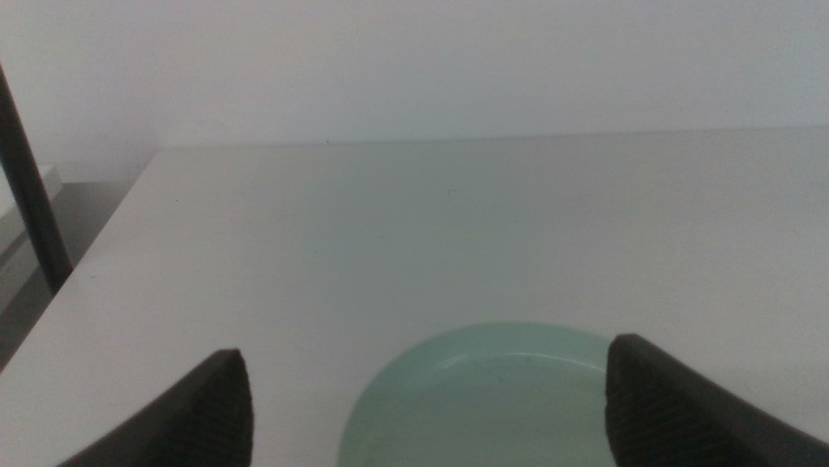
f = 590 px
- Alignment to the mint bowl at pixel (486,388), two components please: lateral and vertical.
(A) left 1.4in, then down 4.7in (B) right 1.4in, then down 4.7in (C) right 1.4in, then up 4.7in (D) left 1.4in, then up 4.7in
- B
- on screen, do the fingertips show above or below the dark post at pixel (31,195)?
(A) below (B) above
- A
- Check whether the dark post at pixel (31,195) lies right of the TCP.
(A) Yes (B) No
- B
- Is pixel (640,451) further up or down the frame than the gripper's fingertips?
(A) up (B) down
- B
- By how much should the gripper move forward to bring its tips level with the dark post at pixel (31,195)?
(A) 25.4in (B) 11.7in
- B
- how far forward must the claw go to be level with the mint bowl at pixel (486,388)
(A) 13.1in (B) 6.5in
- B
